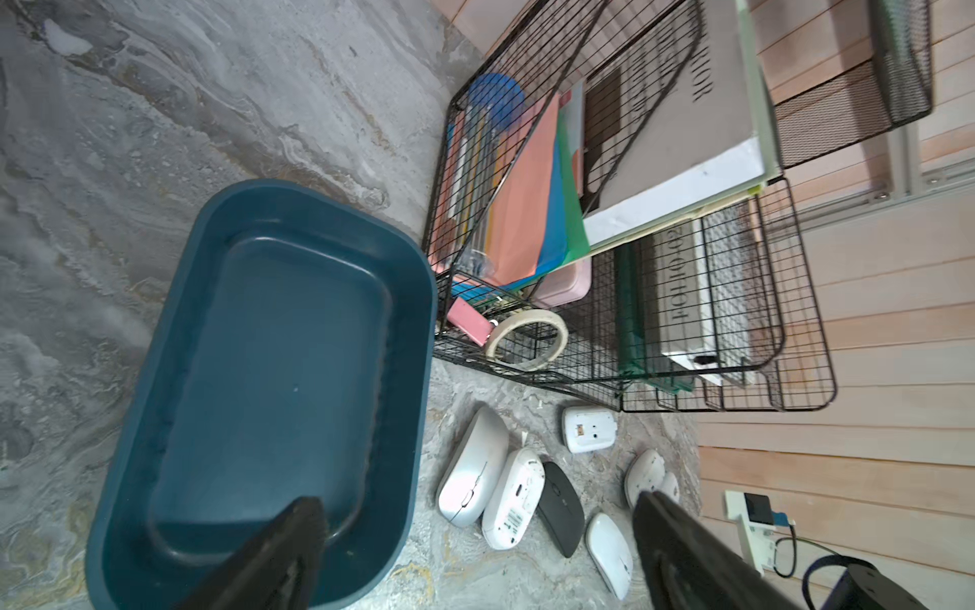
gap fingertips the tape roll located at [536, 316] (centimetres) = 25.4
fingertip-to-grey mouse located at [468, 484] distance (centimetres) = 25.2
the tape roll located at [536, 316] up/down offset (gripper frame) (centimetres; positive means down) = 6.9
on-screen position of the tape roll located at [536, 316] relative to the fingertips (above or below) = above
